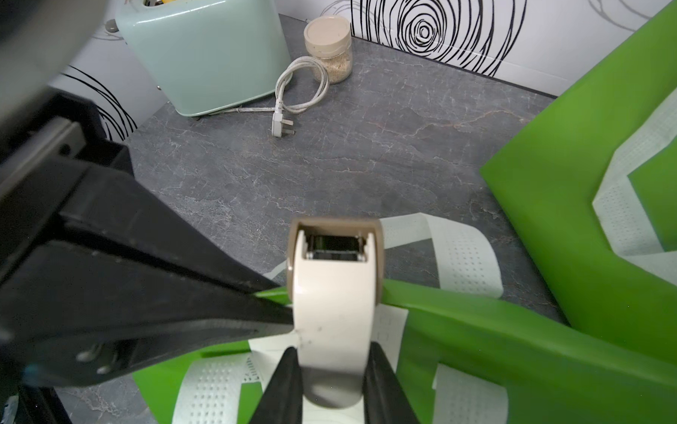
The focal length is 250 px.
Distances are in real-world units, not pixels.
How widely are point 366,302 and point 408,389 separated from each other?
0.07 m

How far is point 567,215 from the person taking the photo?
0.24 m

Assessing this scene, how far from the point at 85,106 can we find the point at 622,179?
1.089 ft

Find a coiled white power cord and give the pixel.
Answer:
(300,90)

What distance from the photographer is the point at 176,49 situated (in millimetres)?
365

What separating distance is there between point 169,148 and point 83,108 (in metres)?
0.43

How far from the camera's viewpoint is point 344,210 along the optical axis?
35.8cm

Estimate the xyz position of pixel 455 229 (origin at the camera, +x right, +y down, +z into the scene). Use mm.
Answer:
(58, 8, 128)

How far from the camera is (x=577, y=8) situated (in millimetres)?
350

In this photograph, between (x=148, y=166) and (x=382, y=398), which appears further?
(x=148, y=166)

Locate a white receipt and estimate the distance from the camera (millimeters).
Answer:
(390,327), 98 millimeters

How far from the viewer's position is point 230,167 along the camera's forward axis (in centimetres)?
41.4

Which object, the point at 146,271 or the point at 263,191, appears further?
the point at 263,191

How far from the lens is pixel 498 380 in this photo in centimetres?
9.6

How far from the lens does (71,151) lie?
0.08 meters

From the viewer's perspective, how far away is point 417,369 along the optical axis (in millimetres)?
103

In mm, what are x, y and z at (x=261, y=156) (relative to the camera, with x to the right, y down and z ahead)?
(-129, -86, 417)

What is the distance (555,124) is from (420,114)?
0.20 m
